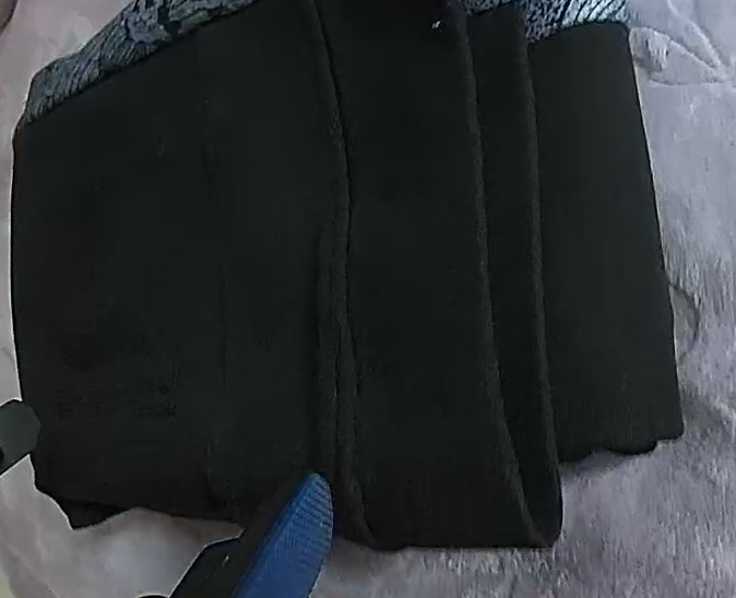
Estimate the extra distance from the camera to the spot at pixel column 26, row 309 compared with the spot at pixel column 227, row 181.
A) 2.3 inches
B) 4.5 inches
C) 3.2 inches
C

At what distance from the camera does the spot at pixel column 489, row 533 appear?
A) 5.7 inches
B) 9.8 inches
A

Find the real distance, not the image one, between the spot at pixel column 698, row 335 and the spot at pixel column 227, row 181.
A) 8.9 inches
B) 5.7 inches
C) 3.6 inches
B

